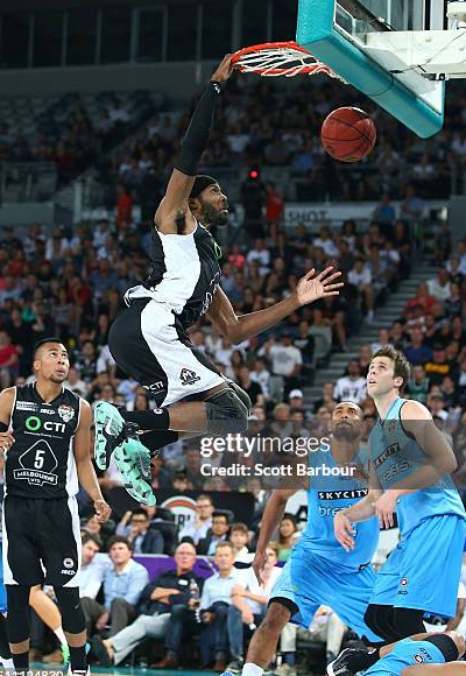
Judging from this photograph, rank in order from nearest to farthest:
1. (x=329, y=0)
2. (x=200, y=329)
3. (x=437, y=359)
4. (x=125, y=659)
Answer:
(x=329, y=0) < (x=125, y=659) < (x=437, y=359) < (x=200, y=329)

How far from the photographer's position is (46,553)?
8.95 m

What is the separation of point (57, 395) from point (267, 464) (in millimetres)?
4762

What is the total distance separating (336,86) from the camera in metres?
24.5

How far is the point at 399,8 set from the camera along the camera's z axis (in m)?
8.01

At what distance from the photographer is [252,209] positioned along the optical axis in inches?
828

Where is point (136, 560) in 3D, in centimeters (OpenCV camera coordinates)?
(-95, 218, 1214)

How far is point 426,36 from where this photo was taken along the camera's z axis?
7.86m

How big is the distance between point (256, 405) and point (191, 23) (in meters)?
15.7

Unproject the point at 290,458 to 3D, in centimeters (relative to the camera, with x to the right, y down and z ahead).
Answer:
(62, 129, 1324)

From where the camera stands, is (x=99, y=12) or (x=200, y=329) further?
(x=99, y=12)

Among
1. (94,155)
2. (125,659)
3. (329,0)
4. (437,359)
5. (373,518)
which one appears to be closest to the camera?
(329,0)

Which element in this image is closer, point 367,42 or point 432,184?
point 367,42

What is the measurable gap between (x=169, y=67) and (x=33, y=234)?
23.9 feet

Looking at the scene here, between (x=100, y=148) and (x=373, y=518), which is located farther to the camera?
(x=100, y=148)

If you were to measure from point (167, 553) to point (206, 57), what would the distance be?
17.8 metres

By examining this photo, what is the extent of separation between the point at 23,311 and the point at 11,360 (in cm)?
143

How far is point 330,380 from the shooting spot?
17.1 m

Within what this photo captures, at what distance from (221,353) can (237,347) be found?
223 millimetres

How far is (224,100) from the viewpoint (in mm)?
26053

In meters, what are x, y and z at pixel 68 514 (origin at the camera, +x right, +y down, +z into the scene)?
(-1.21, 1.29, 9.05)

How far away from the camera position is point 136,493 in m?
7.45

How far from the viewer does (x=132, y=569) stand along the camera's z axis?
11.9m
